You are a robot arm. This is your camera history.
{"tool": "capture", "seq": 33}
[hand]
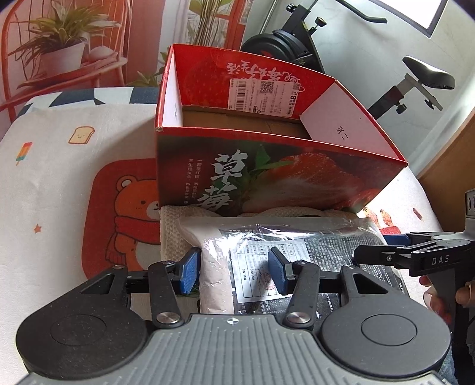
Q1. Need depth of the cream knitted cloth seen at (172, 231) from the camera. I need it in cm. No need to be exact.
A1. The cream knitted cloth seen at (172, 231) sits about 20 centimeters away.

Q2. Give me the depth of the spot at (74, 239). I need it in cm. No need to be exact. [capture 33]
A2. Looks like 20 centimeters.

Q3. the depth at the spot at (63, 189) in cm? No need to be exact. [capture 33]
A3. It's about 23 centimeters away.

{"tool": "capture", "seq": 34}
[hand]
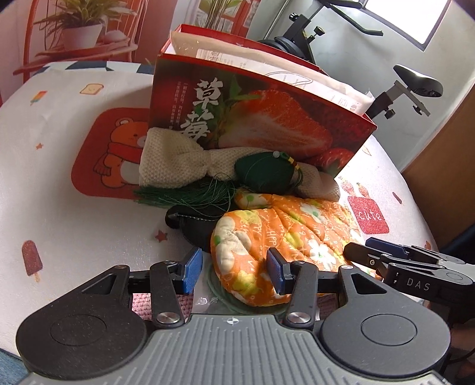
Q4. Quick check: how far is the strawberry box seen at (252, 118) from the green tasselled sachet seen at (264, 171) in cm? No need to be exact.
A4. My estimate is 7 centimeters.

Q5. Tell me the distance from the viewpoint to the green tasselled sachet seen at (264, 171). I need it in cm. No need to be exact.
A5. The green tasselled sachet seen at (264, 171) sits about 24 centimeters away.

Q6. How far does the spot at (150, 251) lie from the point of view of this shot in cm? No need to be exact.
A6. The spot at (150, 251) sits about 20 centimeters away.

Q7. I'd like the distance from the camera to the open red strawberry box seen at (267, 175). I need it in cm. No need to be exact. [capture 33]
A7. It's roughly 20 centimeters from the lens.

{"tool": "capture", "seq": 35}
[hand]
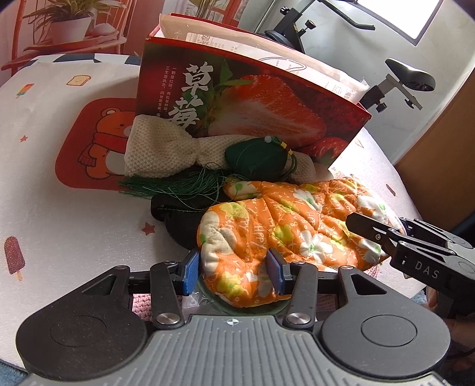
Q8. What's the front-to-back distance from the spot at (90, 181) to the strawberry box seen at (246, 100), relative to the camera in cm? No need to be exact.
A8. Looks like 4 centimeters.

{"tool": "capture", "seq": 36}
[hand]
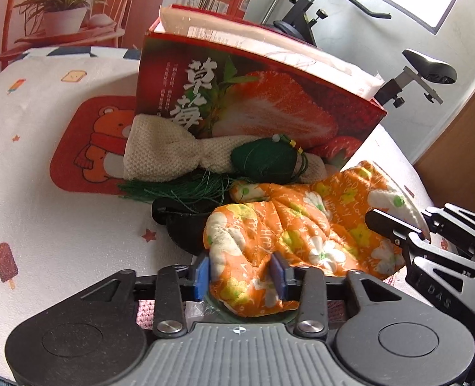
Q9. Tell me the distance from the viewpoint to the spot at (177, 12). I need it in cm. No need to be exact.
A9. Looks like 17 centimeters.

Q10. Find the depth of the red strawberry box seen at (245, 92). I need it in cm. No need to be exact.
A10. The red strawberry box seen at (245, 92) sits about 23 centimeters away.

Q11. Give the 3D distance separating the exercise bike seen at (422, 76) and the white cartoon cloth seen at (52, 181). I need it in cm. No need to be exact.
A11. 108 centimeters

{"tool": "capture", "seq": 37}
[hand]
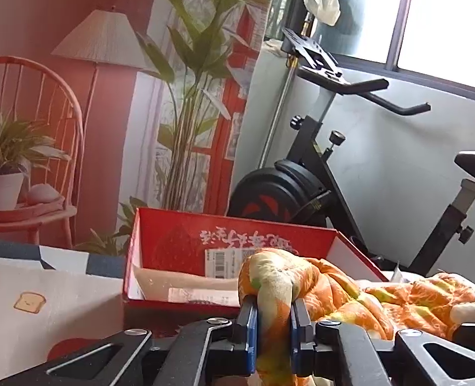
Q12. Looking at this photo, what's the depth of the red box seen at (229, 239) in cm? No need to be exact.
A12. That's 54 centimeters.

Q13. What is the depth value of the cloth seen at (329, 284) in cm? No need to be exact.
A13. It's roughly 17 centimeters from the lens.

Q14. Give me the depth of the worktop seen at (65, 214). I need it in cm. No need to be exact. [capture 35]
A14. The camera is 17 centimeters from the worktop seen at (65, 214).

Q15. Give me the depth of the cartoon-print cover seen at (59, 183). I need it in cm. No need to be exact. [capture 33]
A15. Depth: 23 centimeters.

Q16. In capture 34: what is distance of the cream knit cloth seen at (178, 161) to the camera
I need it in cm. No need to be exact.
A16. I'd estimate 23 centimeters.

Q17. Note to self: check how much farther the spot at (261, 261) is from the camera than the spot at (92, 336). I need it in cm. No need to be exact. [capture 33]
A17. Roughly 12 centimeters.

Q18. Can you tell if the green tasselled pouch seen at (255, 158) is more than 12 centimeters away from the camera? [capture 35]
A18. Yes

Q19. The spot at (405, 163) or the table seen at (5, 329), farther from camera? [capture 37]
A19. Probably the spot at (405, 163).

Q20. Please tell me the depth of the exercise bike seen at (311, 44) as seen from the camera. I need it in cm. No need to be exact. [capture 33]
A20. 81 centimeters or so.

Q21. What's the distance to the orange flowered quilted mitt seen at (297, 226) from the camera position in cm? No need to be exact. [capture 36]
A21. Somewhere near 17 centimeters.

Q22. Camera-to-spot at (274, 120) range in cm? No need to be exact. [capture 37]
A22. Looks like 169 centimeters.

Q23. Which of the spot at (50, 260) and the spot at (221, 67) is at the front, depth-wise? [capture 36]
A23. That's the spot at (50, 260).

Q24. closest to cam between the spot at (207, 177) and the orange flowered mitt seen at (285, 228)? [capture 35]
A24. The orange flowered mitt seen at (285, 228) is nearer.

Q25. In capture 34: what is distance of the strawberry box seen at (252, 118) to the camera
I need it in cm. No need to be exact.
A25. Roughly 25 centimeters from the viewpoint.

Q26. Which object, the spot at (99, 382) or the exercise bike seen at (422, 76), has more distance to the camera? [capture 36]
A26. The exercise bike seen at (422, 76) is the farther one.

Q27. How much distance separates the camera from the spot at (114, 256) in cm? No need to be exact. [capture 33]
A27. Roughly 21 centimeters.

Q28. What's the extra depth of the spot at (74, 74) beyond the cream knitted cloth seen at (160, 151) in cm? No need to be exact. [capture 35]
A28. The spot at (74, 74) is 8 centimeters farther back.

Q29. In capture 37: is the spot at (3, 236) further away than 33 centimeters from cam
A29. Yes

